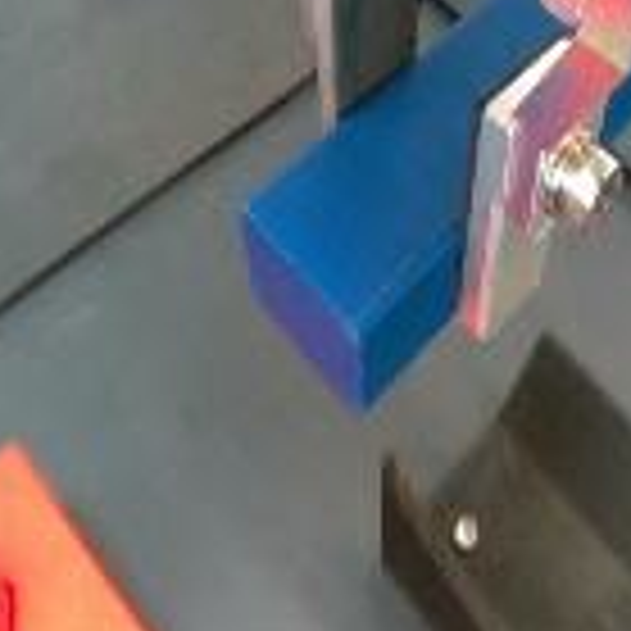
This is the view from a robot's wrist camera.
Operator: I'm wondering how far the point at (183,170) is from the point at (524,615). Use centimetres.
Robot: 26.9
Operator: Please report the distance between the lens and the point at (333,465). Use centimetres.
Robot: 34.1
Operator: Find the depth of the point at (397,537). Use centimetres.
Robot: 28.4
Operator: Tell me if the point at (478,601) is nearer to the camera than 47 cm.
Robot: Yes
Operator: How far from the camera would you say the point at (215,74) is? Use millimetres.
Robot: 427
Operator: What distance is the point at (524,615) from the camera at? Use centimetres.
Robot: 29.5
